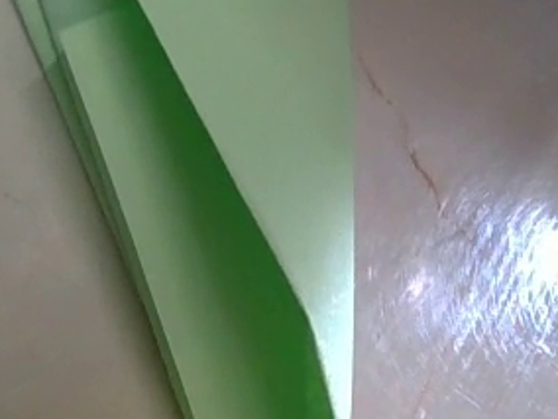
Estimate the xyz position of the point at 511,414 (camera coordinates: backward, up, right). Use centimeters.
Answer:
(-14.6, -4.0, 4.5)

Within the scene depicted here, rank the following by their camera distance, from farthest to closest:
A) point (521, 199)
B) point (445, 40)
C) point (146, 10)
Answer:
point (521, 199) → point (445, 40) → point (146, 10)

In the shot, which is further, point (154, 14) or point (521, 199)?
point (521, 199)

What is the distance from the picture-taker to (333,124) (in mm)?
95

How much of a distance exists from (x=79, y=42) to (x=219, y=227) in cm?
2.3

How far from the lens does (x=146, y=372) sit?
3.09 inches

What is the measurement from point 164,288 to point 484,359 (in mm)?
78

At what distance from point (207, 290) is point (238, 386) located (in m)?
0.012

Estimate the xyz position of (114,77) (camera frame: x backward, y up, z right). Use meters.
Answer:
(-0.072, 0.012, -0.015)

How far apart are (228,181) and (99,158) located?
15mm

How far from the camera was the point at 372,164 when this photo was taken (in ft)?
0.344

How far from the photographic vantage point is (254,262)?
0.085 meters

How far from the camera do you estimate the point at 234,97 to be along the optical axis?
0.082 m

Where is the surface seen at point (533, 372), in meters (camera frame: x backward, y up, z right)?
(-0.152, -0.033, 0.051)

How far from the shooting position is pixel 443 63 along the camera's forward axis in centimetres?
11.6

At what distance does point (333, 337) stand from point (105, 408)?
31mm

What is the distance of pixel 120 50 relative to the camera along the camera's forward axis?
7.2 centimetres

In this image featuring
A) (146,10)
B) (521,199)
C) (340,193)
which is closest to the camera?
(146,10)

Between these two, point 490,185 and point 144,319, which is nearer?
point 144,319

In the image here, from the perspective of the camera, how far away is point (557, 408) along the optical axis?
0.537ft

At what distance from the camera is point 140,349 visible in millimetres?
78
